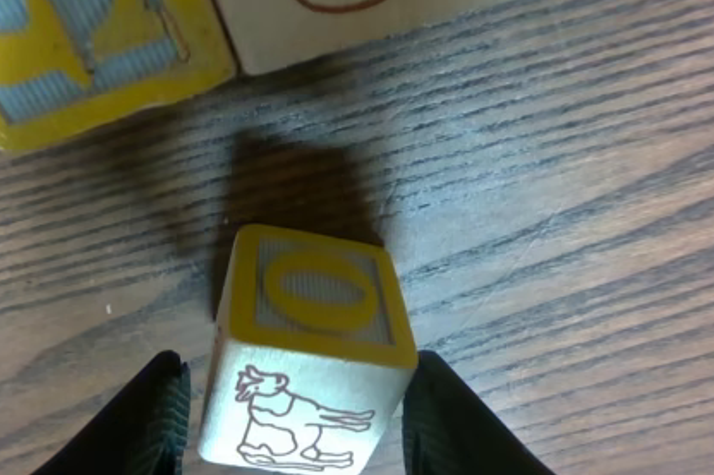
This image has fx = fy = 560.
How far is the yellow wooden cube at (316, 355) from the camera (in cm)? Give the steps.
Real size ≈ 3.0 cm
Endpoints: (217, 341), (414, 370)
Apparent size = √((414 - 217)² + (370 - 341)²) = 199 px
Depth = focal length × real size / apparent size = 560 × 3.0 / 199 = 8.4 cm
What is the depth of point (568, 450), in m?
0.143
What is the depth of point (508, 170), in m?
0.100
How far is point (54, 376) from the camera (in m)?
0.127
